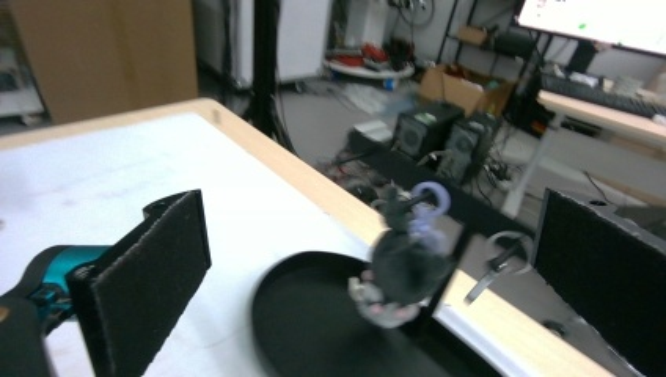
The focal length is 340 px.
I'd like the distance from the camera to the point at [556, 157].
I'd estimate 1588 millimeters.
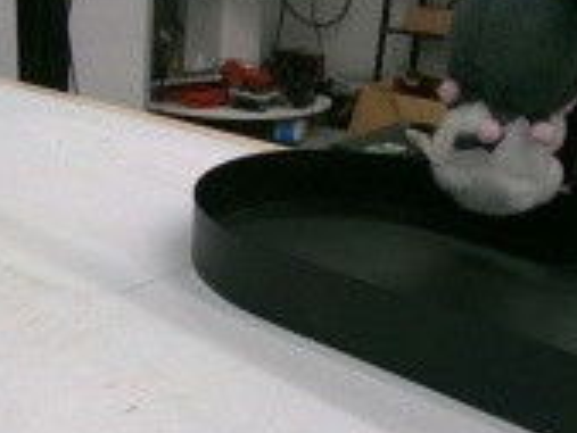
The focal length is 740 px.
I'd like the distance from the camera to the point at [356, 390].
I'd estimate 243 millimeters.
